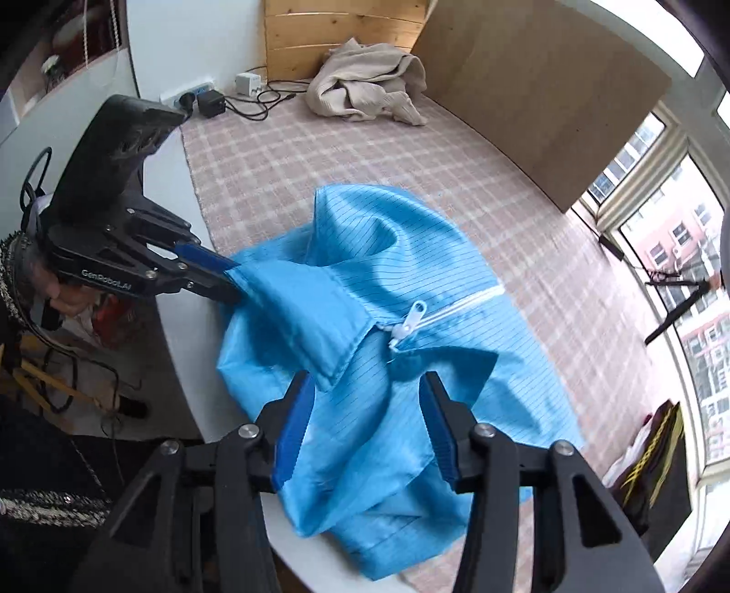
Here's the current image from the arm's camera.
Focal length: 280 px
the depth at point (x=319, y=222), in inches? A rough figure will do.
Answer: Approximately 9 in.
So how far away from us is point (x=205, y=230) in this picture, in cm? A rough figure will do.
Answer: Approximately 28 cm.
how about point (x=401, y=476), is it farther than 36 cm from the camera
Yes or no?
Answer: No.
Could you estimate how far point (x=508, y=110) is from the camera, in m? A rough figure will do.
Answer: Approximately 0.41 m.
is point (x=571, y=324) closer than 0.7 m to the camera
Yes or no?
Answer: Yes.
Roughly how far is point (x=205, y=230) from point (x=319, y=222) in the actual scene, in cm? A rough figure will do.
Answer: Approximately 15 cm.
